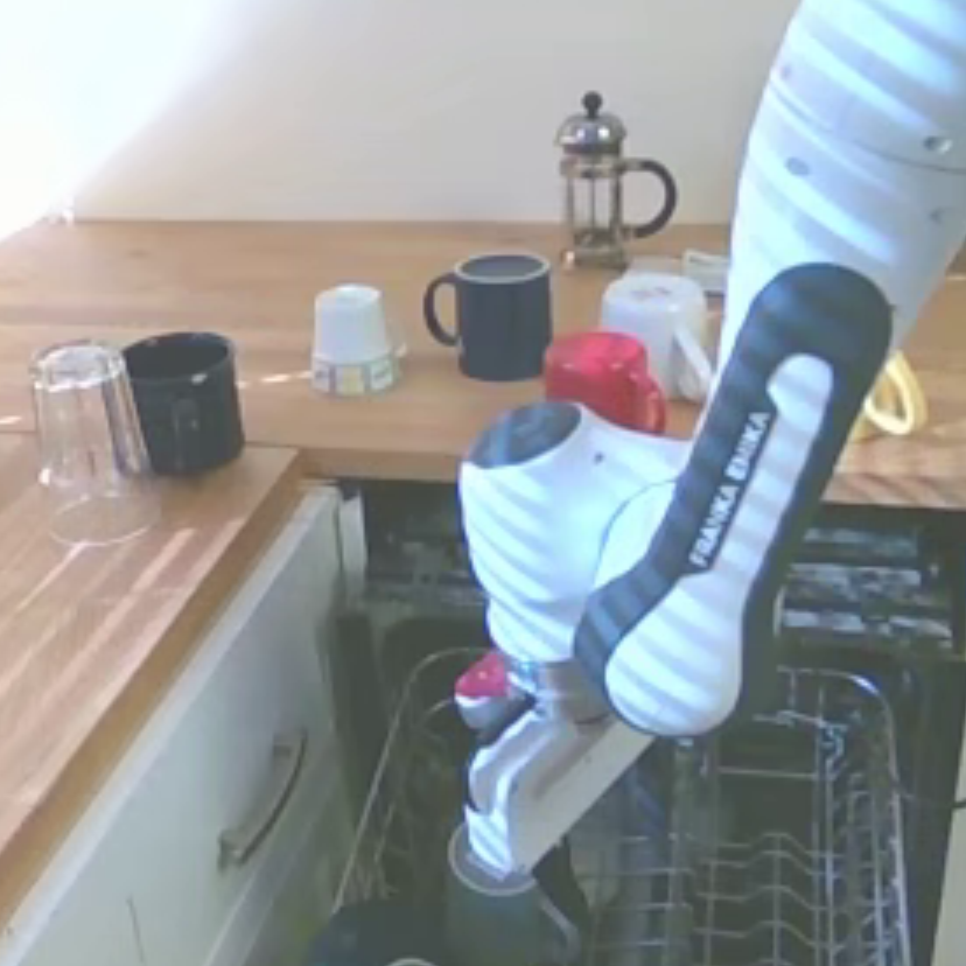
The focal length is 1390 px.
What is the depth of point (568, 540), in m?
0.755
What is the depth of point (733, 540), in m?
0.636
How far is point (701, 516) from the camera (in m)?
0.636
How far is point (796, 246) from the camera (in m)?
0.603
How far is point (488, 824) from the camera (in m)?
0.804
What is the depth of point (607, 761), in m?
0.856
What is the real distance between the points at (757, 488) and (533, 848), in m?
0.307
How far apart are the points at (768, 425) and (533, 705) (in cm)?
27.3
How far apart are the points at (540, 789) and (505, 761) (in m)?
0.036
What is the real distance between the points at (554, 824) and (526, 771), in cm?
5.2
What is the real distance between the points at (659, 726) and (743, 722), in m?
0.041
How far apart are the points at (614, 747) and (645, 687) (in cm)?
20.6
